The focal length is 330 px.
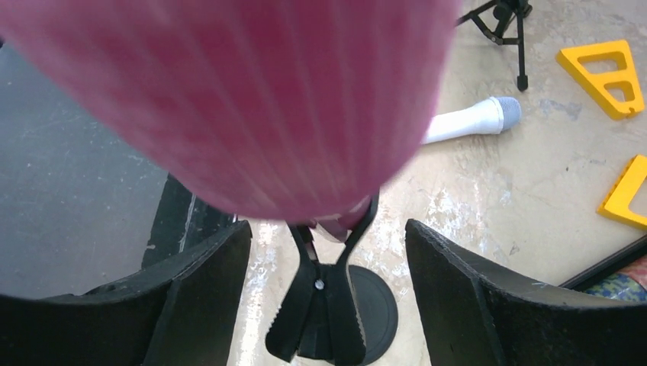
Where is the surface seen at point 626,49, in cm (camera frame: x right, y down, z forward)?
(43.1, -20.1, 47.6)

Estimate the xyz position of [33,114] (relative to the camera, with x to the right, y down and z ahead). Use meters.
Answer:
(-0.482, -0.118, 0.532)

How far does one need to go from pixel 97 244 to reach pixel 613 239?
64.4 centimetres

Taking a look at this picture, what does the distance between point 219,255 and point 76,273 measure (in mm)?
429

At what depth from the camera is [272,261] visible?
1.354 feet

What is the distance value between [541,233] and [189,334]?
42.5cm

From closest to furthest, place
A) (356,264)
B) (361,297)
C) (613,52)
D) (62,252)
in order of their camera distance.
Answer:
1. (361,297)
2. (356,264)
3. (62,252)
4. (613,52)

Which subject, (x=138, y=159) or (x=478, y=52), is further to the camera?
(x=478, y=52)

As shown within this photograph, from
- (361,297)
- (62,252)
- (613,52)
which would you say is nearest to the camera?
(361,297)

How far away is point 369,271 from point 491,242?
0.501ft

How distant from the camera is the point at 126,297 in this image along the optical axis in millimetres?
66

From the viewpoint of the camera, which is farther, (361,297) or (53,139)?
(53,139)

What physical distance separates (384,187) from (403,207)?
35mm

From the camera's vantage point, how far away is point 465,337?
84 mm

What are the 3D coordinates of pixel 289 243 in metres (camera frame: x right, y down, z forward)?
(-0.051, 0.071, 0.419)

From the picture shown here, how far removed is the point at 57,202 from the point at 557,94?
2.400ft

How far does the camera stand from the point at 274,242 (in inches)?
16.60

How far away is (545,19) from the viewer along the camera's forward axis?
532mm

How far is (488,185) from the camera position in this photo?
427 mm

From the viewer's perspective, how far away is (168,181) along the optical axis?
462mm

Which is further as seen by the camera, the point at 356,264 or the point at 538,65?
the point at 538,65

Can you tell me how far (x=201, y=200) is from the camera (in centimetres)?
44.6

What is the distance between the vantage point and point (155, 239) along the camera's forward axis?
429 millimetres
